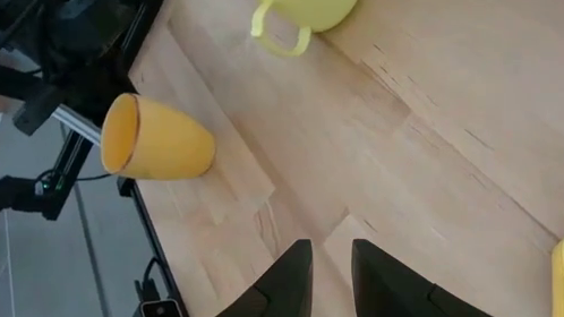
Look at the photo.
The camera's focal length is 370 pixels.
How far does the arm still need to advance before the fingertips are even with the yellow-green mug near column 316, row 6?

About 9.7 inches.

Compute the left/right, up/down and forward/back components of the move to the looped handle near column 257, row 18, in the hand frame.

Left by 1.8 inches, up by 3.2 inches, forward by 9.2 inches.

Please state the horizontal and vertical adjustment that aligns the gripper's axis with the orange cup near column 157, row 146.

Left by 6.3 inches, down by 1.4 inches.

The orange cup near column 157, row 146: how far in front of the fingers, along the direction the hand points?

About 11.0 inches.

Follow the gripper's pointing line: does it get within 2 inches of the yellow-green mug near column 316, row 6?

No.

